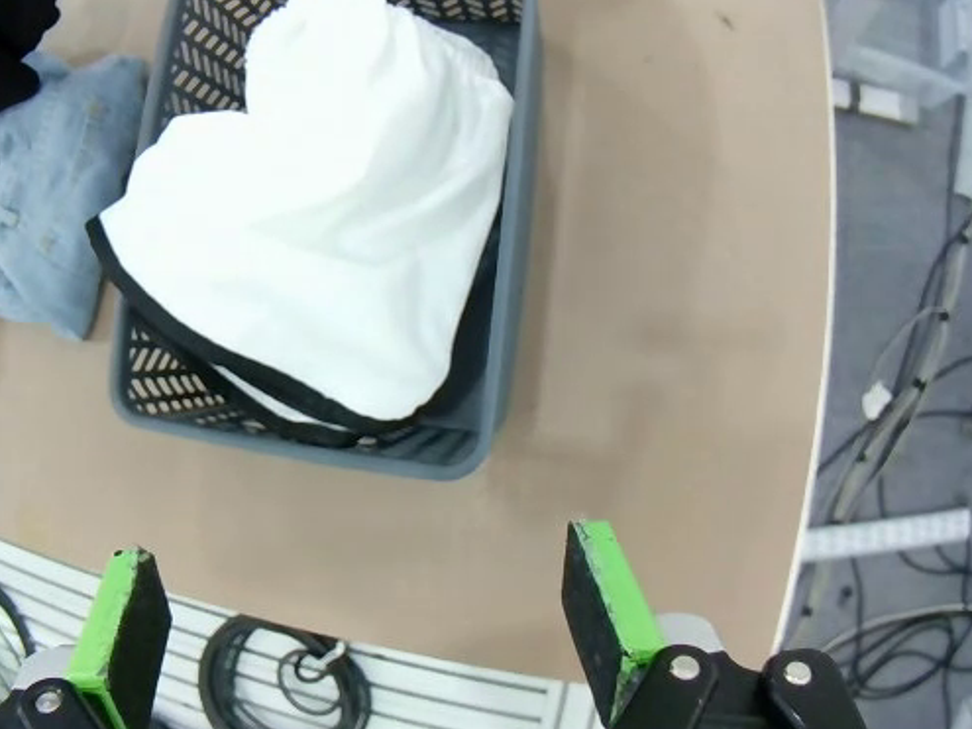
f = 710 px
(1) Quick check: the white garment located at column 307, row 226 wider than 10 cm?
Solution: Yes
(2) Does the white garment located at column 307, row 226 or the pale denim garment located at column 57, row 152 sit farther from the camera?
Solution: The pale denim garment is the farther one.
